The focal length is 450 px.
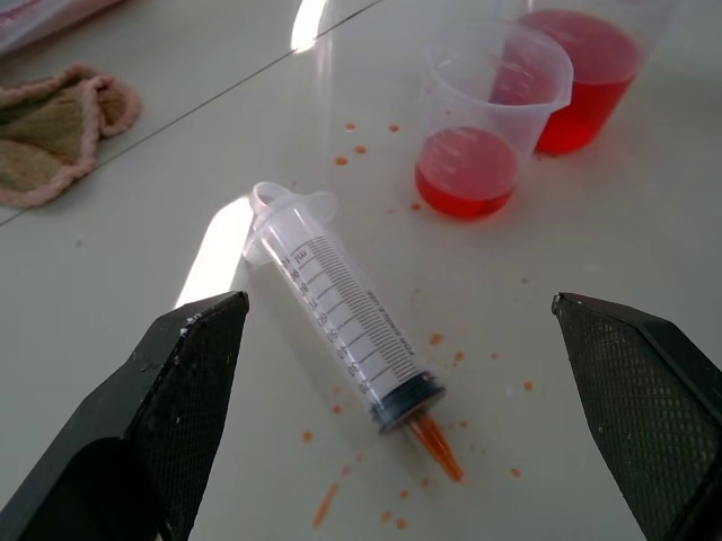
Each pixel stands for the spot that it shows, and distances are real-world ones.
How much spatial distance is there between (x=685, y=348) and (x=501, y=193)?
0.214 meters

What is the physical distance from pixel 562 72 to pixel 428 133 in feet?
0.251

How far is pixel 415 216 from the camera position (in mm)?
282

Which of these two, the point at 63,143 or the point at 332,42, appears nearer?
the point at 63,143

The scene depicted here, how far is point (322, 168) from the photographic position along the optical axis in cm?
30.3

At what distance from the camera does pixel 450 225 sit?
0.913ft

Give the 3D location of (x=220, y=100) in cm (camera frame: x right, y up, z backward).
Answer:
(-10.6, 13.2, -34.1)

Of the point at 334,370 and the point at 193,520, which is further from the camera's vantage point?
the point at 334,370

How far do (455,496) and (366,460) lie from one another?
0.137 feet

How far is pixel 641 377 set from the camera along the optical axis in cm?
7.2

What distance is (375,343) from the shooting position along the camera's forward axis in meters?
0.201

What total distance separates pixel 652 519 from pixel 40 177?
0.345 metres

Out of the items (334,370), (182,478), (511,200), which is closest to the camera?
(182,478)

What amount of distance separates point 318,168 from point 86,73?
0.201 m

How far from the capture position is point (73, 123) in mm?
307

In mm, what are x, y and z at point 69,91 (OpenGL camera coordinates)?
(-202, 127, -309)

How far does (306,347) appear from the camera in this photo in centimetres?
23.3

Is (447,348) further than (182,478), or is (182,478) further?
(447,348)

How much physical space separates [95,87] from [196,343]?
31.2 centimetres

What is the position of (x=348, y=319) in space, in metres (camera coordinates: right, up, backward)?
(-0.005, -0.022, -0.208)

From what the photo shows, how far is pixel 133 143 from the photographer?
0.316 meters

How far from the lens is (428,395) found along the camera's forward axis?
0.627 feet

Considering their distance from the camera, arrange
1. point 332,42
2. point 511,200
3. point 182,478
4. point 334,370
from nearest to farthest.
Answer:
1. point 182,478
2. point 334,370
3. point 511,200
4. point 332,42
